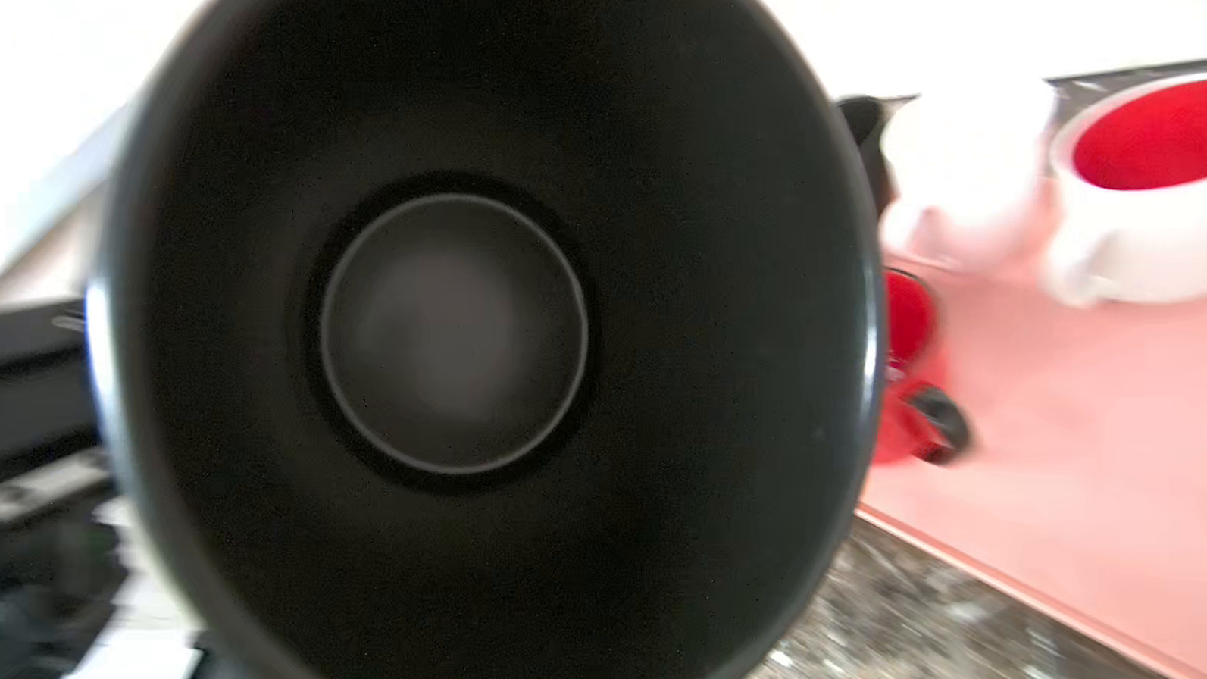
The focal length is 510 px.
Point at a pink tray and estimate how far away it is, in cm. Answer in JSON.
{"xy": [1125, 505], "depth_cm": 24.9}
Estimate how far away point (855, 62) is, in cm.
56.1
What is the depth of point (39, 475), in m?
0.166
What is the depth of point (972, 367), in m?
0.325
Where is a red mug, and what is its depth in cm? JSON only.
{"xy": [913, 378], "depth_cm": 25.9}
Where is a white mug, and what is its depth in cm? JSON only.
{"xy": [953, 186], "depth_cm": 30.2}
